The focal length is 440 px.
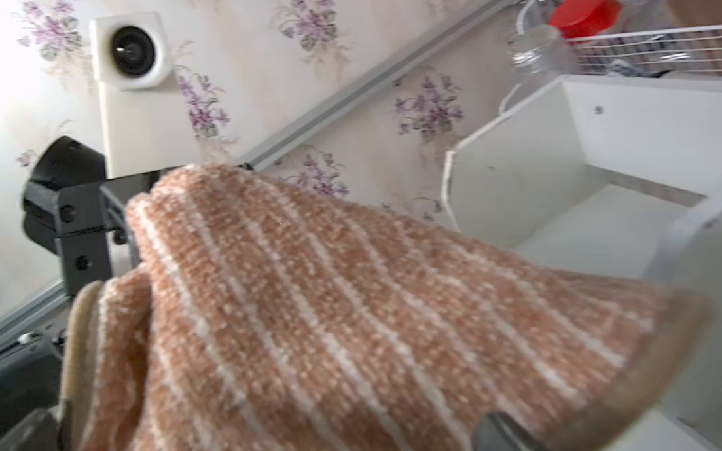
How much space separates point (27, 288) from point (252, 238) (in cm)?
68.0

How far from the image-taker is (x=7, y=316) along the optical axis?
22.57 inches

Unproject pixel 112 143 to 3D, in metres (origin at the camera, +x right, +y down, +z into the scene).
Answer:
(-0.114, -0.035, 0.182)

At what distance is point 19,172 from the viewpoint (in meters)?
0.537

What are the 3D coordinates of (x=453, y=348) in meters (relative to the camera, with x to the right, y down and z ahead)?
(0.020, 0.026, 0.112)

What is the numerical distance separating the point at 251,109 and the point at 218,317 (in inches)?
23.48

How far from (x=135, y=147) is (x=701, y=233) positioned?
0.269 metres

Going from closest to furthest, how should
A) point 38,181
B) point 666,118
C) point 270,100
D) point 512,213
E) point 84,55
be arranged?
point 38,181
point 666,118
point 512,213
point 84,55
point 270,100

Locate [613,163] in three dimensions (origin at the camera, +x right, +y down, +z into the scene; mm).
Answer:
(208, -53, 437)

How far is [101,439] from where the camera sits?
9.7 cm

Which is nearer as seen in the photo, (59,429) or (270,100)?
(59,429)

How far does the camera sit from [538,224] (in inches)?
18.71

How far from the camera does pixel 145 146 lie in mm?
188

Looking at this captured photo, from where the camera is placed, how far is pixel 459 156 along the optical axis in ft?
1.394

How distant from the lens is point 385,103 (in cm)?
72.9

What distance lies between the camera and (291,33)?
2.097 ft

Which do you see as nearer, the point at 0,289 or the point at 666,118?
the point at 666,118

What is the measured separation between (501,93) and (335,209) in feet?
2.442

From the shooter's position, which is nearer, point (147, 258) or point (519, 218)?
point (147, 258)

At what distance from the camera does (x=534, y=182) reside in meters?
0.458

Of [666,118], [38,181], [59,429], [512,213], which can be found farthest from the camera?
[512,213]

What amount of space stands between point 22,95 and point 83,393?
61.2 centimetres

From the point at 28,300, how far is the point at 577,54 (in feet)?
2.615
